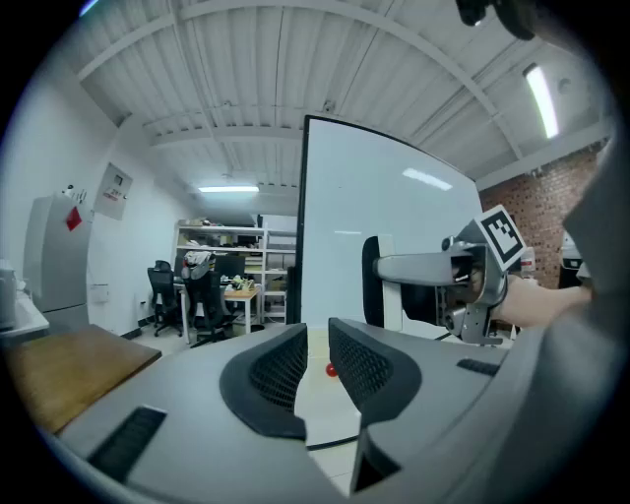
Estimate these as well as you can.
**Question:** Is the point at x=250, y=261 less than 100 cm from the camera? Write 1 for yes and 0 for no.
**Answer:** 0

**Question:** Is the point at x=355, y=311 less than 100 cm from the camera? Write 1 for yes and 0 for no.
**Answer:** 1

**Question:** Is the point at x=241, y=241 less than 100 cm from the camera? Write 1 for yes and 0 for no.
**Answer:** 0

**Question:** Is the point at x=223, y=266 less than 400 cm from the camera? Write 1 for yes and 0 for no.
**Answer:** 1

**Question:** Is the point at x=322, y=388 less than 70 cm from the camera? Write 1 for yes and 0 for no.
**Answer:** 1

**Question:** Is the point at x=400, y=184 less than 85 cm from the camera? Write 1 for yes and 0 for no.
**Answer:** 1

